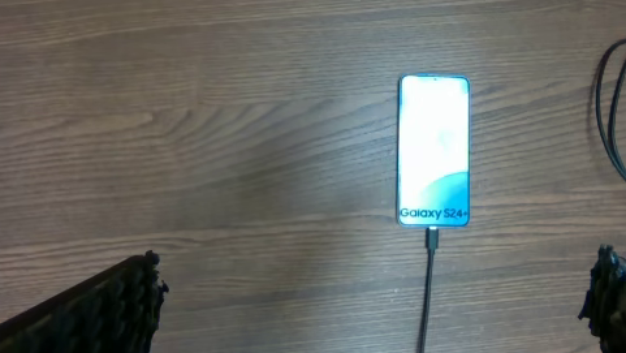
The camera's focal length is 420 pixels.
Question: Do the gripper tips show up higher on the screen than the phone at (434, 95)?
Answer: No.

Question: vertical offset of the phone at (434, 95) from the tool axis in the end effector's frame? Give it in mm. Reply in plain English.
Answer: The gripper should go 92 mm down.

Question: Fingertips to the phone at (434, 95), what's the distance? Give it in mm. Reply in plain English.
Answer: That's about 369 mm.

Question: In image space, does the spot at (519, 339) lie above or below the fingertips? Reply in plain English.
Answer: The spot at (519, 339) appears below the fingertips in the camera image.

